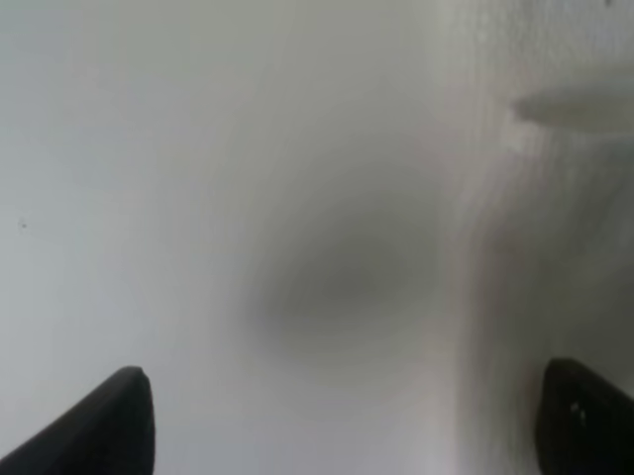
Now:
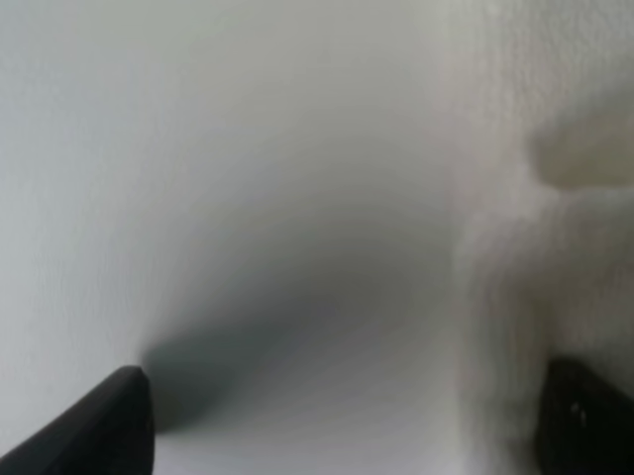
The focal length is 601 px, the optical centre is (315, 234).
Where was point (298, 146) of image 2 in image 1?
[366, 150]
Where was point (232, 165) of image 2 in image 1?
[312, 162]
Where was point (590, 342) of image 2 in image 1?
[596, 315]
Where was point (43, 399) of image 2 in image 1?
[149, 343]
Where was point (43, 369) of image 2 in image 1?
[152, 318]
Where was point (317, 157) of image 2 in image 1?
[380, 159]
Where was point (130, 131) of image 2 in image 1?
[236, 132]
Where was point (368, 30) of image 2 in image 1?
[426, 61]
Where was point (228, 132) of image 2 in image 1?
[311, 136]
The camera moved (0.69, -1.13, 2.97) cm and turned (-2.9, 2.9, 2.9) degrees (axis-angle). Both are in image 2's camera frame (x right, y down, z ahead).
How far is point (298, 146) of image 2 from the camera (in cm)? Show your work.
Same point in image 1: (366, 150)
Lens distortion: small
Corrected for the turn = (366, 150) rotated by (2.9, -2.9, -2.9) degrees = (331, 117)
Disparity in x = 331 - 298 = 33 px
Pixels from centre = 331 - 315 = 16 px
Depth = (focal length · move right - pixels from centre · move ahead) / disparity = (601 · 0.69 - 16 · 2.97) / 33 = (414.69 - 47.52) / 33 = 367.17 / 33 = 11.1 cm
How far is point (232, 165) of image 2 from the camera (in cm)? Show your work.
Same point in image 1: (312, 162)
Lens distortion: small
Corrected for the turn = (312, 162) rotated by (2.9, -2.9, -2.9) degrees = (277, 132)
Disparity in x = 277 - 232 = 45 px
Pixels from centre = 277 - 315 = -38 px
Depth = (focal length · move right - pixels from centre · move ahead) / disparity = (601 · 0.69 - (-38) · 2.97) / 45 = (414.69 - (-112.86)) / 45 = 527.55 / 45 = 11.7 cm
